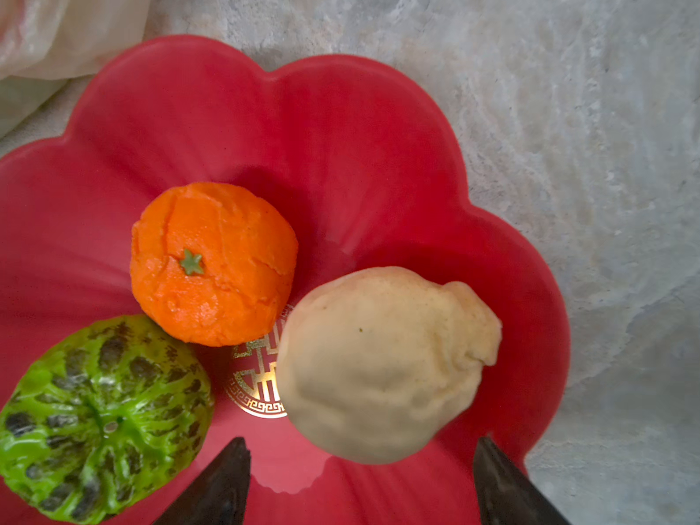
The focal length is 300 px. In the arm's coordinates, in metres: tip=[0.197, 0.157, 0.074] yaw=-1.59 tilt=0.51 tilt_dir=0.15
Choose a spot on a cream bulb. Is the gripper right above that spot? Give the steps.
Cream bulb: at (381, 363)
Spot straight below the gripper: (366, 433)
Error right in the picture ≈ 0.006 m
Error up in the picture ≈ 0.024 m
Picture right, in the arm's axes = (cos(yaw), sin(yaw)) = (cos(-1.59), sin(-1.59)) = (-0.019, -1.000)
Picture up, in the arm's axes = (-sin(yaw), cos(yaw)) = (1.000, -0.019)
Move = error right × picture right + error up × picture up = 0.006 × (-0.019, -1.000) + 0.024 × (1.000, -0.019) = (0.024, -0.006) m
Target = tip + move = (0.197, 0.157) + (0.024, -0.006) = (0.221, 0.151) m
Length of the move = √(0.024² + (-0.006)²) = 0.025 m
Lined up (within 0.02 m)? 0.025 ≥ 0.02, so no
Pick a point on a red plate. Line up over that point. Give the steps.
Red plate: at (362, 115)
Spot straight below the gripper: (366, 433)
Error right in the picture ≈ -0.003 m
Error up in the picture ≈ 0.112 m
Picture right, in the arm's axes = (cos(yaw), sin(yaw)) = (cos(-1.59), sin(-1.59)) = (-0.019, -1.000)
Picture up, in the arm's axes = (-sin(yaw), cos(yaw)) = (1.000, -0.019)
Move = error right × picture right + error up × picture up = -0.003 × (-0.019, -1.000) + 0.112 × (1.000, -0.019) = (0.112, 0.001) m
Target = tip + move = (0.197, 0.157) + (0.112, 0.001) = (0.309, 0.158) m
Length of the move = √(0.112² + 0.001²) = 0.112 m
Lined up before the move (within 0.02 m)? 0.112 ≥ 0.02, so no
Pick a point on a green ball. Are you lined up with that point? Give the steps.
Green ball: at (97, 421)
Spot straight below the gripper: (366, 433)
Error right in the picture ≈ -0.098 m
Error up in the picture ≈ 0.002 m
Picture right, in the arm's axes = (cos(yaw), sin(yaw)) = (cos(-1.59), sin(-1.59)) = (-0.019, -1.000)
Picture up, in the arm's axes = (-sin(yaw), cos(yaw)) = (1.000, -0.019)
Move = error right × picture right + error up × picture up = -0.098 × (-0.019, -1.000) + 0.002 × (1.000, -0.019) = (0.004, 0.098) m
Target = tip + move = (0.197, 0.157) + (0.004, 0.098) = (0.201, 0.255) m
Length of the move = √(0.004² + 0.098²) = 0.098 m
Lined up (within 0.02 m)? 0.098 ≥ 0.02, so no
